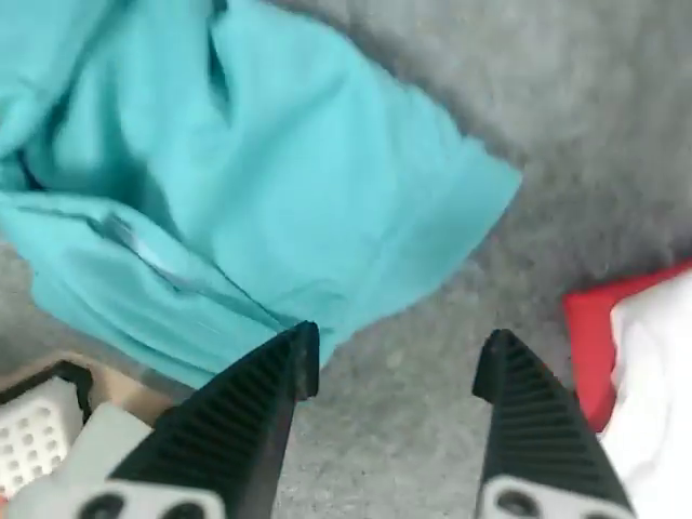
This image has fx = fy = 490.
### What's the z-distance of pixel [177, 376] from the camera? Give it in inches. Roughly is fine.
9

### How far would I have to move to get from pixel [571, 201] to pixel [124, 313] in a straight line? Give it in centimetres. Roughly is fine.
19

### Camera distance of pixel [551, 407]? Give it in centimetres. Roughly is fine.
10

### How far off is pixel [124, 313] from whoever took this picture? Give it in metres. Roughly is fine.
0.21

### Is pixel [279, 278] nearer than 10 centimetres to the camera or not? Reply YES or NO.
NO

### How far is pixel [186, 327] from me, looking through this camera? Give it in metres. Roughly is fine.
0.21

